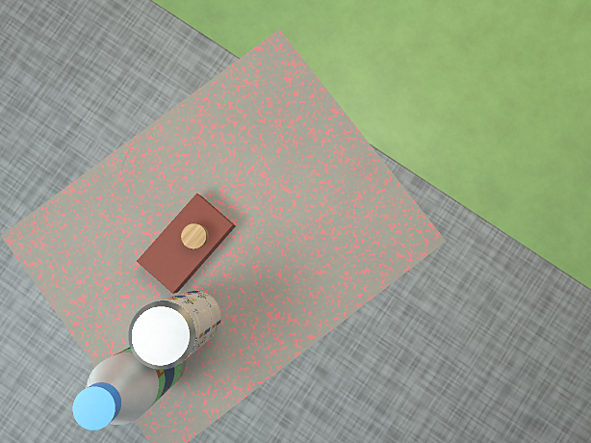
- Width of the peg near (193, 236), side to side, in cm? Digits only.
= 2.4
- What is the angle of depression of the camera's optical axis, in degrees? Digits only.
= 86
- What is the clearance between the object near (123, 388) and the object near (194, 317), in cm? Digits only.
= 0.5
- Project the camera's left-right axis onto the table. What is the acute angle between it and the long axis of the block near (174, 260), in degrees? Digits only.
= 49
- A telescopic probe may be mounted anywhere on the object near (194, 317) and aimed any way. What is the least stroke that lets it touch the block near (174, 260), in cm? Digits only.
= 0.5
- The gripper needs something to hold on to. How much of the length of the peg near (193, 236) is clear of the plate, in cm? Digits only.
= 1.3
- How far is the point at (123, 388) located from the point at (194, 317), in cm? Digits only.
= 7.3
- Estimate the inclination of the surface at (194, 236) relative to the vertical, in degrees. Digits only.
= 90
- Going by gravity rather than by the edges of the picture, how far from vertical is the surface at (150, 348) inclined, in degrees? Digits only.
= 90
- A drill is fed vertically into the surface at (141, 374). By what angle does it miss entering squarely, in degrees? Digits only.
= 69
